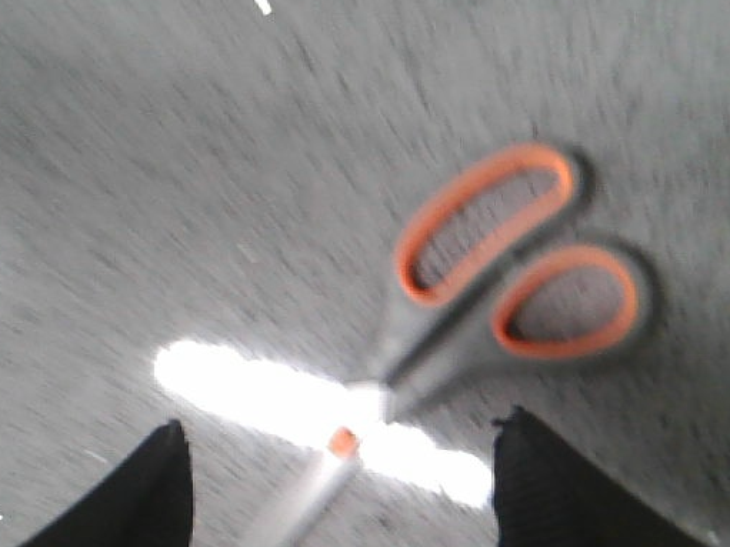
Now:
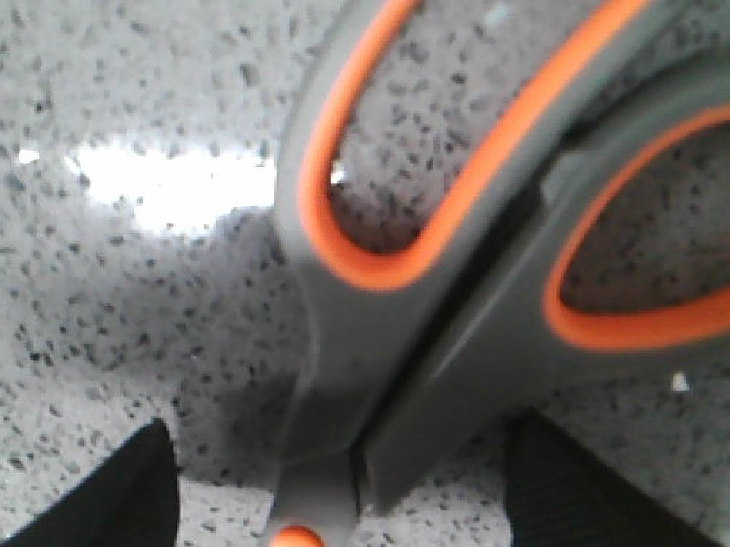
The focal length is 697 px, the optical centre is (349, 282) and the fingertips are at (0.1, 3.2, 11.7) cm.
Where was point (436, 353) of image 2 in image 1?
[439, 340]
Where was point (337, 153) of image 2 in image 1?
[421, 250]
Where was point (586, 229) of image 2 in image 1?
[519, 295]
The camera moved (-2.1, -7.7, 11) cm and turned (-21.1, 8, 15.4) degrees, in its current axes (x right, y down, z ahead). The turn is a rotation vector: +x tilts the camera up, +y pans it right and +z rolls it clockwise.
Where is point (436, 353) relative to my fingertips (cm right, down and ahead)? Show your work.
Match in image 1: (439, 340)
Lens distortion: small
With the camera's turn undone = (439, 340) rotated by (21.1, -8, -15.4) degrees = (320, 67)
Parallax in y = 67 - 353 = -286 px
Pixels from centre = 67 - 282 = -215 px
Depth = (focal length * move down - pixels from centre * move ahead) / parallax = (697 * (-7.7) - (-215) * 11) / (-286) = (-5366.9 - (-2365)) / (-286) = -3001.9 / (-286) = 10.5 cm
Right of the camera = (x - centre x) * depth / focal length = (436 - 349) * 10.5 / 697 = 1.3 cm
Down from the camera = (y - centre y) * depth / focal length = (353 - 282) * 10.5 / 697 = 1.1 cm
Offset = (right, down, depth) - fingertips = (1.3, 1.1, 10.5) - (0.1, 3.2, 11.7) = (1.2, -2.1, -1.2) cm
Is that point where the fingertips would close? no
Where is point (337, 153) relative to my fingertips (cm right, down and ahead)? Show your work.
Match in image 1: (421, 250)
Lens distortion: small
With the camera's turn undone = (421, 250) rotated by (21.1, -8, -15.4) degrees = (277, -28)
Parallax in y = -28 - 153 = -181 px
Pixels from centre = -28 - 282 = -310 px
Depth = (focal length * move down - pixels from centre * move ahead) / parallax = (697 * (-7.7) - (-310) * 11) / (-181) = (-5366.9 - (-3410)) / (-181) = -1956.9 / (-181) = 10.8 cm
Right of the camera = (x - centre x) * depth / focal length = (337 - 349) * 10.8 / 697 = -0.2 cm
Down from the camera = (y - centre y) * depth / focal length = (153 - 282) * 10.8 / 697 = -2.0 cm
Offset = (right, down, depth) - fingertips = (-0.2, -2.0, 10.8) - (0.1, 3.2, 11.7) = (-0.3, -5.2, -0.9) cm
Is that point where the fingertips would close? no
